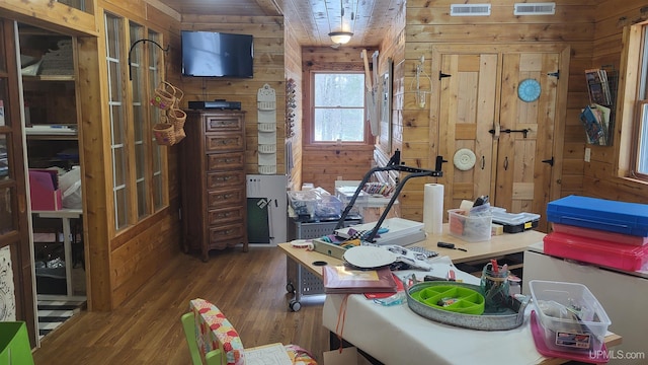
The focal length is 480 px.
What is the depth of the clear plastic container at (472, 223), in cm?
275.8
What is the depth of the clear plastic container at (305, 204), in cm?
363.7
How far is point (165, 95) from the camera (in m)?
3.861
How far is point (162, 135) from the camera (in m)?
3.914
